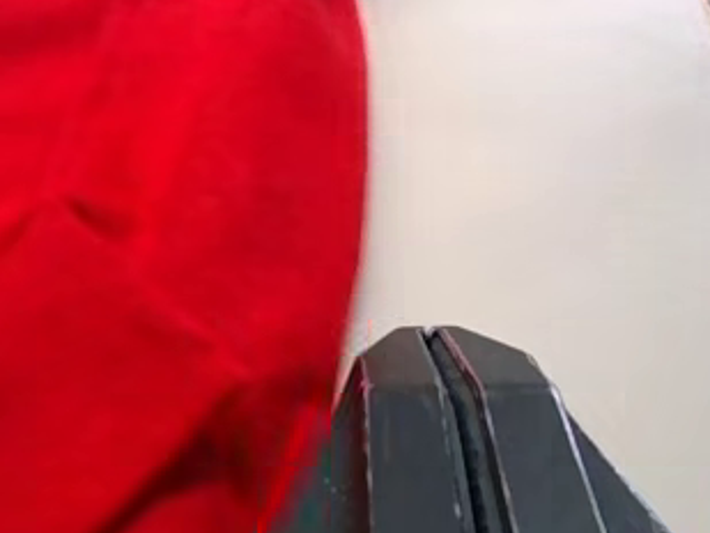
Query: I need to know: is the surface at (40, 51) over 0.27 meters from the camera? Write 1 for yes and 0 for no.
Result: 0
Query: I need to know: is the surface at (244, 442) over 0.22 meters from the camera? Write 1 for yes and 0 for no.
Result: 0
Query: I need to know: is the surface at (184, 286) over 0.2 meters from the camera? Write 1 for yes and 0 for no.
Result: 0
